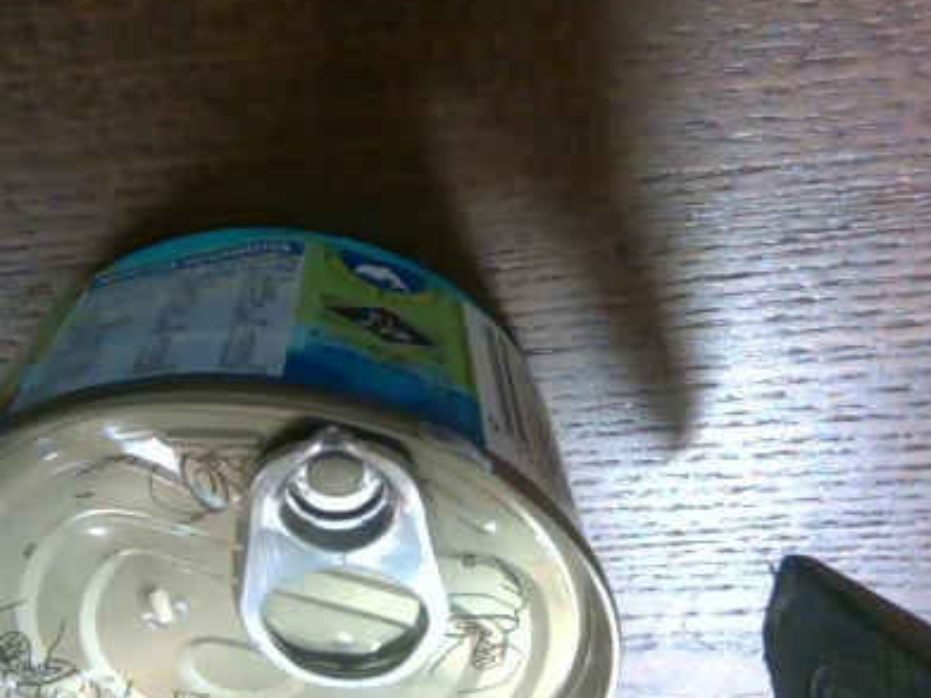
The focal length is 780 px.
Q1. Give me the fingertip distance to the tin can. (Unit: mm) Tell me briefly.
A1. My estimate: 29 mm.

